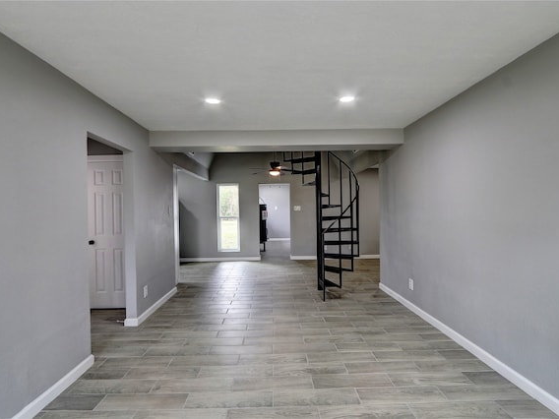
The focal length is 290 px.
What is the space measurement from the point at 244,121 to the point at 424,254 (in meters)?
2.72

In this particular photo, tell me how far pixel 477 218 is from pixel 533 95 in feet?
3.41

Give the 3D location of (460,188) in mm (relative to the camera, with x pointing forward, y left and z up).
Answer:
(2849, -1755, 205)

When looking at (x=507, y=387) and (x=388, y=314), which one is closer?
(x=507, y=387)

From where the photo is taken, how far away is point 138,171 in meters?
3.63

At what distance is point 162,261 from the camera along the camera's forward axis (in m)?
4.38

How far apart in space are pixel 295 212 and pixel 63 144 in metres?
6.31

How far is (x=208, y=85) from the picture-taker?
8.31ft

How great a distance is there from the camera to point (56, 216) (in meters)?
2.21

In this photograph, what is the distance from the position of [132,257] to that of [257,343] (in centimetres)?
181

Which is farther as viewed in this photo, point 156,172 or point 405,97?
point 156,172

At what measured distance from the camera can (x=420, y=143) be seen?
3.61 meters

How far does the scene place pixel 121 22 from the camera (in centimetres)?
166

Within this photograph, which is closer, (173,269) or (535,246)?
(535,246)

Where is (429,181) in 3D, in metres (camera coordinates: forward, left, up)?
(3.40, -1.74, 0.32)

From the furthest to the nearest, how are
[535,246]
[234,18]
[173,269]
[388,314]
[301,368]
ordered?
[173,269]
[388,314]
[301,368]
[535,246]
[234,18]

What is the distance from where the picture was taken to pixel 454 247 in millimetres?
2957

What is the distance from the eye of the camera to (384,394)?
84.2 inches

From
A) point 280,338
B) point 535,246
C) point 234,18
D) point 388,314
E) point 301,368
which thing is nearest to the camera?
point 234,18

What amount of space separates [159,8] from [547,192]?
2609 mm

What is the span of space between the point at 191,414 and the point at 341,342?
159 centimetres

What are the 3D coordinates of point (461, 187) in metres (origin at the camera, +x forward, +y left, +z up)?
(2.84, -1.76, 0.21)

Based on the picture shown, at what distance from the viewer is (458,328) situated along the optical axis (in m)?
2.93
